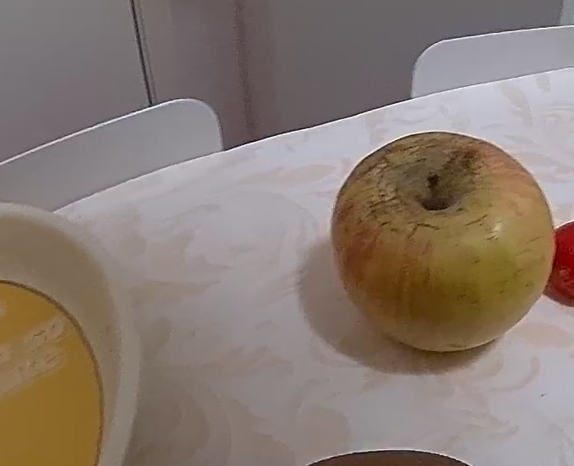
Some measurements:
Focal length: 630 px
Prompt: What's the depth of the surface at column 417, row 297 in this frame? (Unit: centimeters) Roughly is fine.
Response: 18

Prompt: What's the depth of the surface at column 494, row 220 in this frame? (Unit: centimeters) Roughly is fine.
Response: 18

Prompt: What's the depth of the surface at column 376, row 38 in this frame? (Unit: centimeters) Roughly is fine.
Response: 73

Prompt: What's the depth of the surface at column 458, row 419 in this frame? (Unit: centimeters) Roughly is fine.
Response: 19

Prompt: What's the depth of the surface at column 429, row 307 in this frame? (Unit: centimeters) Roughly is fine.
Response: 18

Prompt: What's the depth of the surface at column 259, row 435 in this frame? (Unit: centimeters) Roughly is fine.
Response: 19

